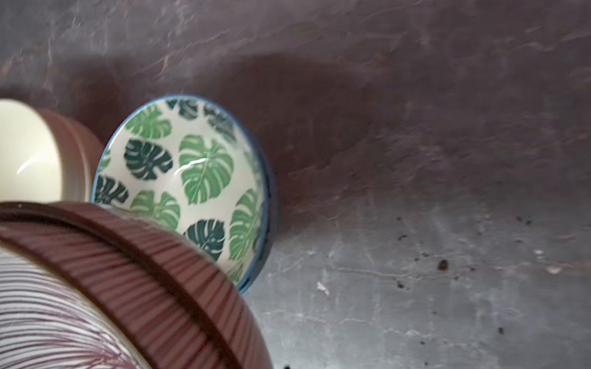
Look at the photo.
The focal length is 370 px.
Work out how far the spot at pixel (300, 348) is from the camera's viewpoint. 9.8 inches
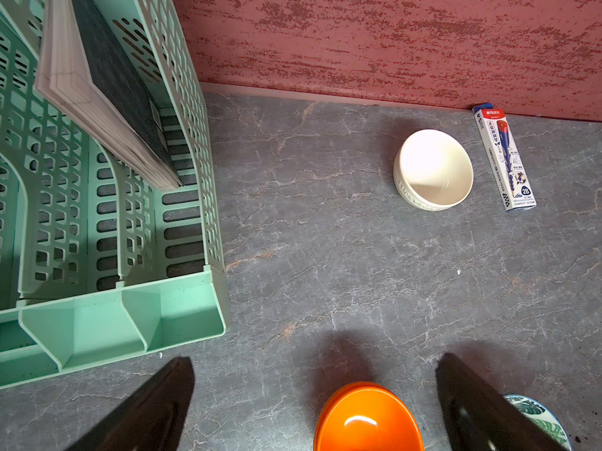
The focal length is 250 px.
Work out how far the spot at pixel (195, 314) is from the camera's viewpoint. 13.0 inches
